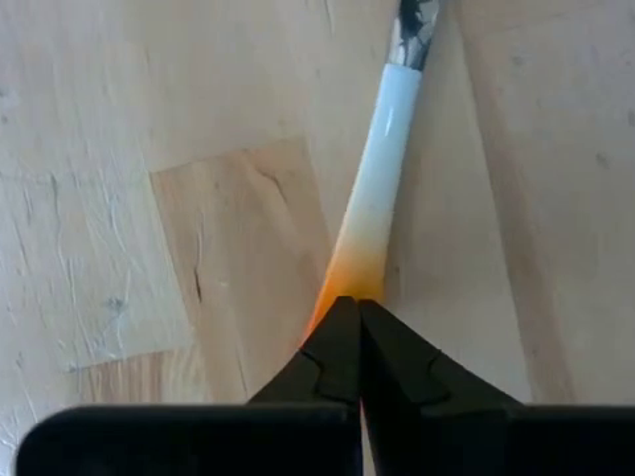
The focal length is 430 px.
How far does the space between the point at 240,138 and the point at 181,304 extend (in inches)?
1.64

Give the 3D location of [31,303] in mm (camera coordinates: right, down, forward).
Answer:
(-70, 16, 104)

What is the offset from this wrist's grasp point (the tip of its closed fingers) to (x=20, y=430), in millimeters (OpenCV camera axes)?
(-88, 30, 1)

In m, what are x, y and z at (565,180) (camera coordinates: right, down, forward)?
(0.054, -0.012, 0.092)

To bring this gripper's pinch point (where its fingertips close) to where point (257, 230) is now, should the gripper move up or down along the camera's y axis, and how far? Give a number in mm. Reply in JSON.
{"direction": "up", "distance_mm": 22}

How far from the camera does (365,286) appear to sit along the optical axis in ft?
0.323

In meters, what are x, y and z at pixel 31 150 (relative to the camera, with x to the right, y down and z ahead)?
(-0.066, -0.020, 0.098)

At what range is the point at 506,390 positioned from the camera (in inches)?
3.98

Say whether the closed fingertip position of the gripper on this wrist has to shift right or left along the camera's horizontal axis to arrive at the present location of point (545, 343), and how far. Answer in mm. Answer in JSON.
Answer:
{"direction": "right", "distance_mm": 43}

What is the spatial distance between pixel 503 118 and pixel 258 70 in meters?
0.053

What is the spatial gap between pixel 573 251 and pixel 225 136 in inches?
3.20

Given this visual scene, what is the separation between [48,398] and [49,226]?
0.045 metres

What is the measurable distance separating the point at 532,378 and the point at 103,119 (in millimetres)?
116

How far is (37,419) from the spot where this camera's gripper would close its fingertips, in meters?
0.088

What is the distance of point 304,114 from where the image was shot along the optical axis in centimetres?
9.3

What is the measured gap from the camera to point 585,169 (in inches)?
3.60

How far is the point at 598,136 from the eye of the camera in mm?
90

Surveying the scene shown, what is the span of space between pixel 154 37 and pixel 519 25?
77mm

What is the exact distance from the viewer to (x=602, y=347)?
98 millimetres

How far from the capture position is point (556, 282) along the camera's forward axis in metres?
0.096

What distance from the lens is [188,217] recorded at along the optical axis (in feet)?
0.323

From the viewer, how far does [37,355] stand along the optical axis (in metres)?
0.107
